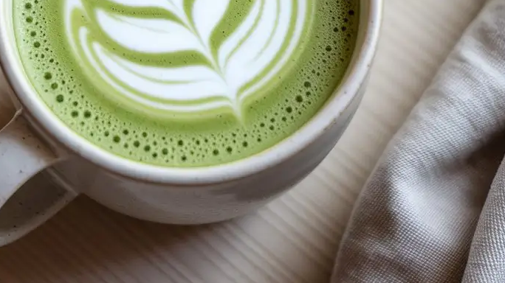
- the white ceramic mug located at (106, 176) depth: 0.286 m
